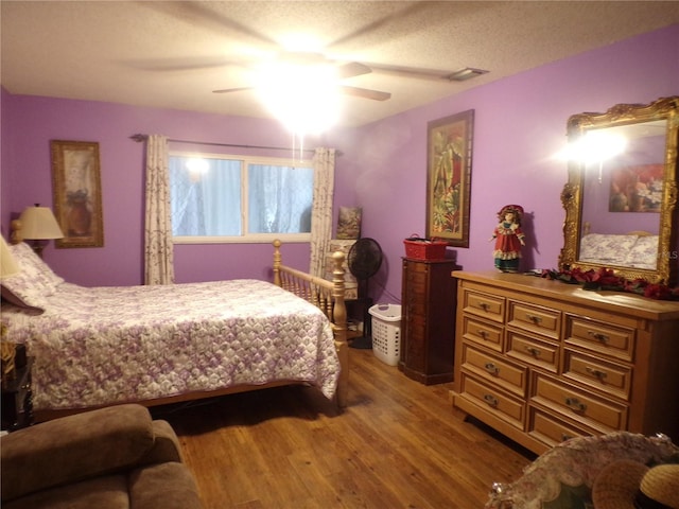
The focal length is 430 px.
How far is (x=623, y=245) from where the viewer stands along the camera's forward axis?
7.87 feet

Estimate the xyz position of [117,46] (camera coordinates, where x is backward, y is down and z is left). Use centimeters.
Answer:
(-256, -123, 131)

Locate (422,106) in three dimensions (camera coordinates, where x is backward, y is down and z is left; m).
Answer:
(-4.00, -1.36, -0.77)

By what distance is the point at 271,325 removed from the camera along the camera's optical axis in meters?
2.76

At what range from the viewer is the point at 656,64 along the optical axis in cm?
226

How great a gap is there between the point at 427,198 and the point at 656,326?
239 cm

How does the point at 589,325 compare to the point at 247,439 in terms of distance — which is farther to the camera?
the point at 247,439

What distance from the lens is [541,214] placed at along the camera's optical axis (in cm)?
292

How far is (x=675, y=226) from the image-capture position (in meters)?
2.16

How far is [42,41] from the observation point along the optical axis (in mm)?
2500

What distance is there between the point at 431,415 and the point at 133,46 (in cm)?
298

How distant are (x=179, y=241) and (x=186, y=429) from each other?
7.22ft

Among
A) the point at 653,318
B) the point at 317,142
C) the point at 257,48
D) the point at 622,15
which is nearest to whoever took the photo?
the point at 653,318

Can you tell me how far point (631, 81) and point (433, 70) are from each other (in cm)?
117

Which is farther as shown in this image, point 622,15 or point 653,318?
point 622,15

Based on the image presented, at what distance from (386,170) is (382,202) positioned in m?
0.34

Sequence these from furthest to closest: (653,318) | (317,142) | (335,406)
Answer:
(317,142)
(335,406)
(653,318)

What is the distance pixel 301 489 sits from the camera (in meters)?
2.12

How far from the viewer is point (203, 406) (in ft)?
9.93

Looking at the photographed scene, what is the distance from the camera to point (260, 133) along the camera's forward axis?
4.69 meters

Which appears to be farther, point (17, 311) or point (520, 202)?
point (520, 202)

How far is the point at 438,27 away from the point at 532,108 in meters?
1.09

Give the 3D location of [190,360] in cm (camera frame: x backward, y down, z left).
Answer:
(-258, 63, 88)
